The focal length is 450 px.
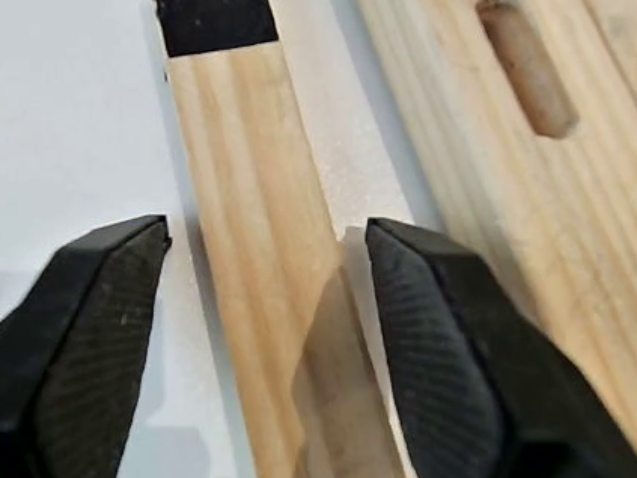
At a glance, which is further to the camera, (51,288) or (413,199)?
(413,199)

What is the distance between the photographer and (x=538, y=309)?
0.096 meters

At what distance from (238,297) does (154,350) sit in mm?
28

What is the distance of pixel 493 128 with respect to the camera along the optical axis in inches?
3.96

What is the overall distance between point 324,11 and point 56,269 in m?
0.099

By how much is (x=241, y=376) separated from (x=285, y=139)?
0.052 m

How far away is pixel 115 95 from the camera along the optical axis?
11.2 cm

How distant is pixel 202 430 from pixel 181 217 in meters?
0.050

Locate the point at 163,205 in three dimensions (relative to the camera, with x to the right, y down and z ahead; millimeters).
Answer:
(-39, -8, 111)

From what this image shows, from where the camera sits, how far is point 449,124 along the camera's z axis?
103mm

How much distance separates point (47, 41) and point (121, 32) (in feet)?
0.062

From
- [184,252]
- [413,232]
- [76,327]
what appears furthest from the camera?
[184,252]

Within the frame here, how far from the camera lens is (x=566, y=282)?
9.8 centimetres

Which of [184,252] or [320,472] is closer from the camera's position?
[320,472]

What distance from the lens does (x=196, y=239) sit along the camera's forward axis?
0.365 ft

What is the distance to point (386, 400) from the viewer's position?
0.103 m

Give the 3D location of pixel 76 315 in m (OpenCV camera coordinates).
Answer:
(-0.034, 0.011, 0.061)

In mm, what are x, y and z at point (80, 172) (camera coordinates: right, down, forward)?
(-59, -17, 108)

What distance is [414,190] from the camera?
0.123 metres

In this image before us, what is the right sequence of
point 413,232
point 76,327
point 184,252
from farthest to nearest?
point 184,252, point 413,232, point 76,327

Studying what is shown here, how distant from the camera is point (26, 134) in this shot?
107 mm

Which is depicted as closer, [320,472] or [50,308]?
[50,308]
